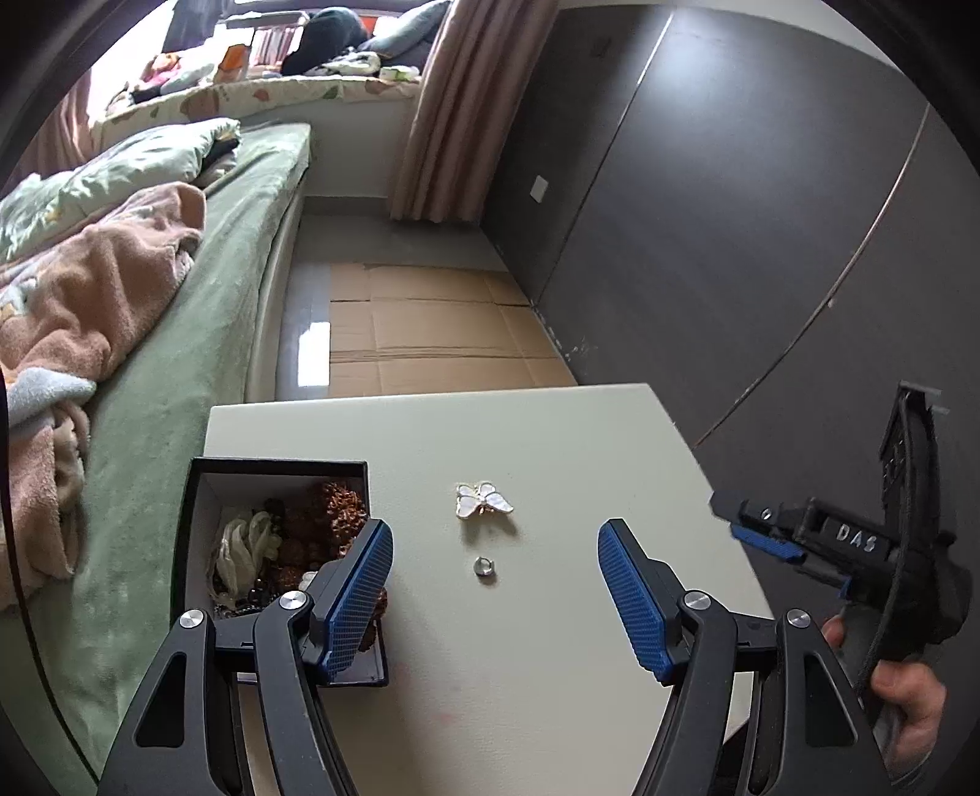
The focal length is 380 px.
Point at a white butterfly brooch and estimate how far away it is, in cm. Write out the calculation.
Position in the image: (483, 499)
Endpoints: (455, 502), (503, 496)
Apparent span = sqrt((503 - 455)**2 + (502 - 496)**2) = 48 px
Actual span ~ 3.4 cm
Depth = focal length * actual span / apparent span = 380 * 3.4 / 48 = 26.9 cm
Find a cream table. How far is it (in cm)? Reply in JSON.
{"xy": [551, 673], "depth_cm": 19.8}
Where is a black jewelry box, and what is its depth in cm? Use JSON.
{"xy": [203, 490], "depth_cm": 16.0}
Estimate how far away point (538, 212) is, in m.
1.167
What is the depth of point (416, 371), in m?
0.935
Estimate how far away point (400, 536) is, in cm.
23.0
